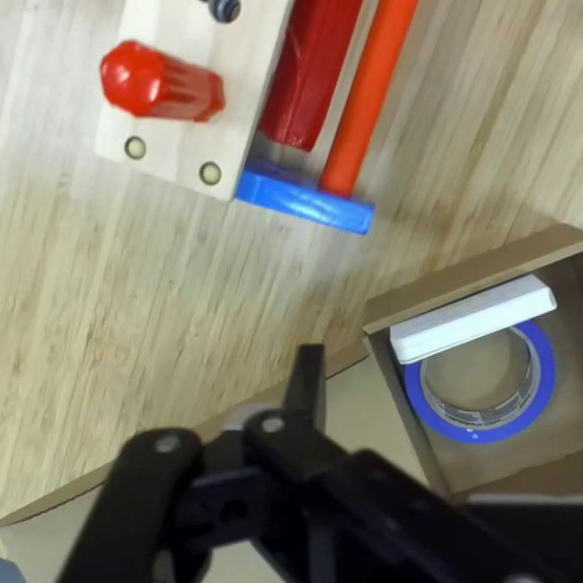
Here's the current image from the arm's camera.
how long is the white box @ (472, 319)
Measure in centimetres. Round it. Digits only.
Answer:
9
Of the white box @ (472, 319) and the toy rack @ (246, 81), which sits deeper in the scene?
Answer:
white box
